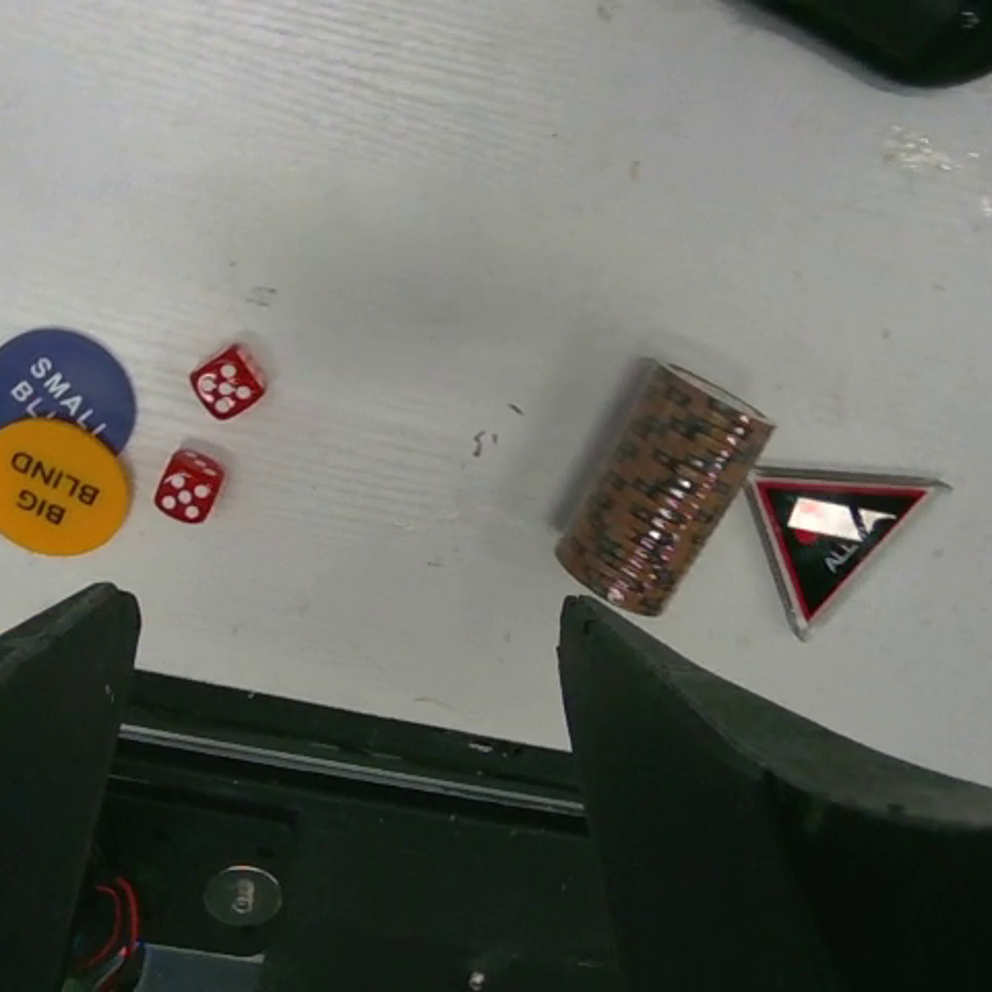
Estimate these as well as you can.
Would the triangle remain out ahead of the end effector after it moves 20 centimetres forward? (yes/no)
no
What lateral offset separates the triangle from the gripper's fingertips?
right 15.6 centimetres
How far apart sideways are the gripper tips and the red die at pixel column 228, row 383, and in what direction?
left 3.9 centimetres
How far forward, along the gripper's axis, is the red die at pixel column 228, row 383 from the tips of the jaws?
~11.5 centimetres
